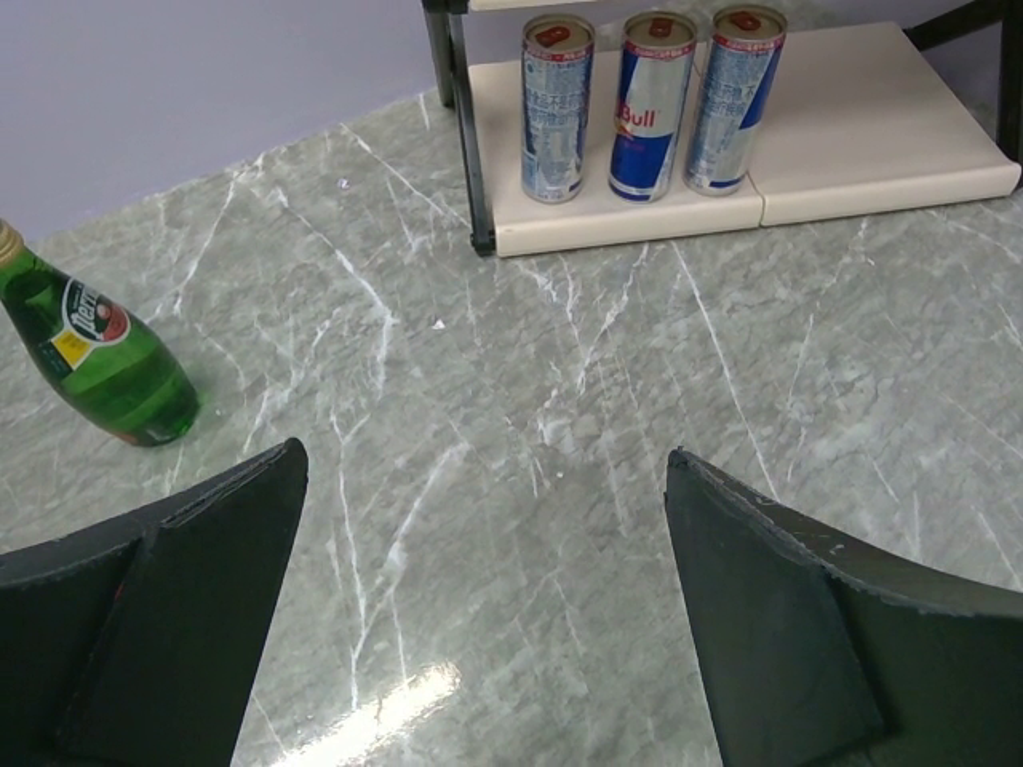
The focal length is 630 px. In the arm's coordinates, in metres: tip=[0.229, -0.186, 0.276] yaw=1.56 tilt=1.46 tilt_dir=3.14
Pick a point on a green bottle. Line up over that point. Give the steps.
Green bottle: at (99, 360)
Where the gripper would land: (507, 663)
Gap right in the picture ≈ -0.246 m
Gap up in the picture ≈ 0.147 m
Picture right, in the arm's axes = (cos(yaw), sin(yaw)) = (cos(1.56), sin(1.56)) = (0.011, 1.000)
Picture up, in the arm's axes = (-sin(yaw), cos(yaw)) = (-1.000, 0.011)
Move = gap right × picture right + gap up × picture up = -0.246 × (0.011, 1.000) + 0.147 × (-1.000, 0.011) = (-0.150, -0.244) m
Goal = tip + move = (0.229, -0.186) + (-0.150, -0.244) = (0.079, -0.430) m
Distance to move = √((-0.150)² + (-0.244)²) = 0.286 m
Lined up to begin with (within 0.02 m)? 0.286 ≥ 0.02, so no
